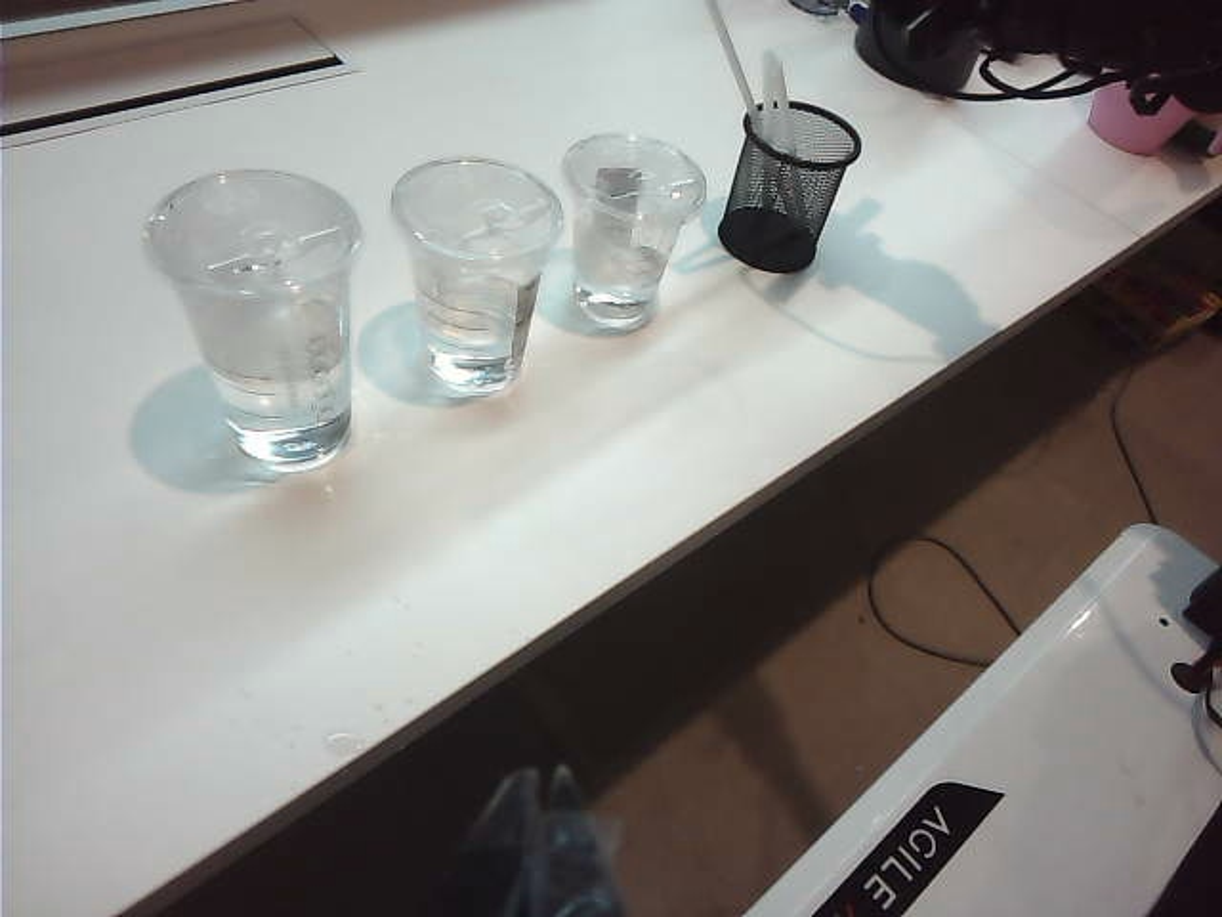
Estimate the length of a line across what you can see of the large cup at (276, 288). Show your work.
Physical size ≈ 15.7 cm
Opposite edges: (225, 173), (344, 438)
Apparent size = √((344 − 225)² + (438 − 173)²) = 290 px
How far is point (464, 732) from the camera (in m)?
1.12
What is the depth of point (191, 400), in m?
0.53
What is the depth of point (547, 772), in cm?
110.8
